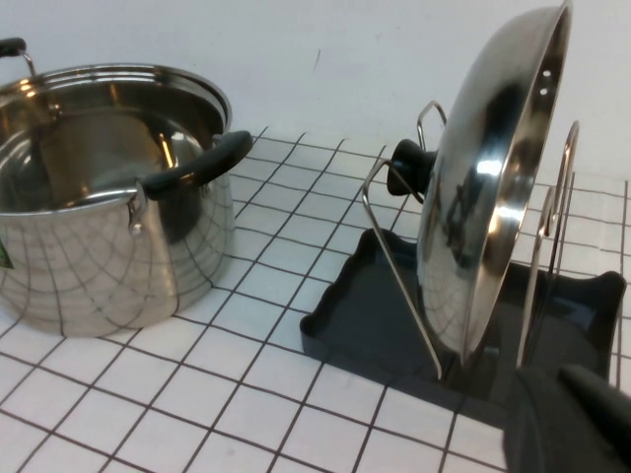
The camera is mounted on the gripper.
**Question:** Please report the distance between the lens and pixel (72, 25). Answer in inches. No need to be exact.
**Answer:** 29 in

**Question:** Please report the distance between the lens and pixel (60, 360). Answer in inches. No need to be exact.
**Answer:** 18 in

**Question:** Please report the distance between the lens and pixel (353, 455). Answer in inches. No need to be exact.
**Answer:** 15 in

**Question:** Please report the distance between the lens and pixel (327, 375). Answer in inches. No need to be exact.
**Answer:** 17 in

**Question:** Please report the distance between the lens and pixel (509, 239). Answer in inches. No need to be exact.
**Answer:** 16 in

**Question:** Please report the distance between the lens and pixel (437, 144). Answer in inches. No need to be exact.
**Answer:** 26 in

